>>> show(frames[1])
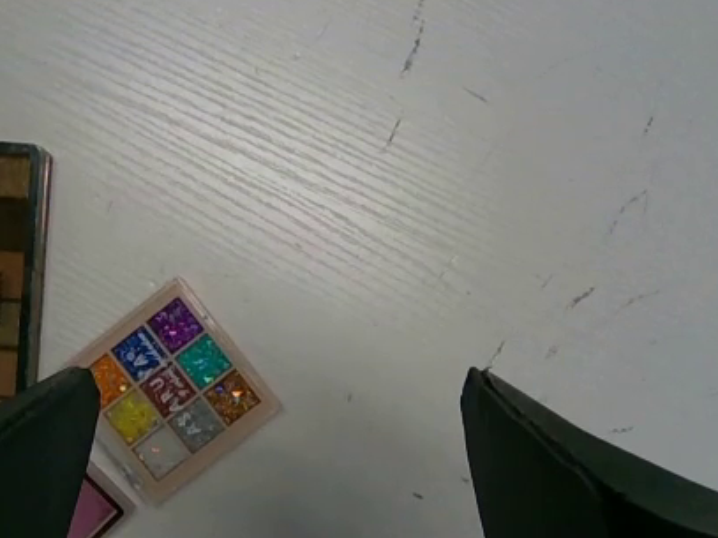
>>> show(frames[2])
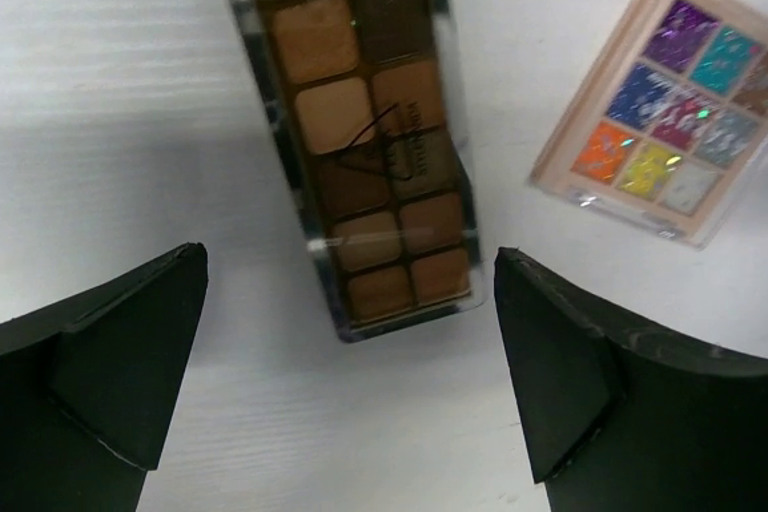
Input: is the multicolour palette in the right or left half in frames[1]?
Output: left
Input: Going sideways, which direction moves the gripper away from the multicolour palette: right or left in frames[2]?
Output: left
